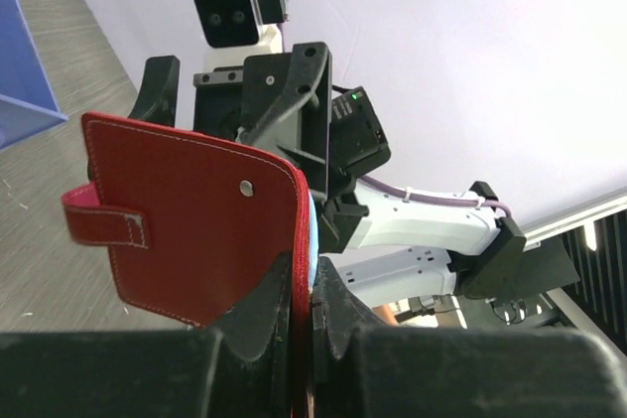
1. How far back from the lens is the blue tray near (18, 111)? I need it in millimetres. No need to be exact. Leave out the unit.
299
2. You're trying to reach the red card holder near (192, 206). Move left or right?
left
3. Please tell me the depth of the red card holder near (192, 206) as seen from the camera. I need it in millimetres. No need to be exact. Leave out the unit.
176
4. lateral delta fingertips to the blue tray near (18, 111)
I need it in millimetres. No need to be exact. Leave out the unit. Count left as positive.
201
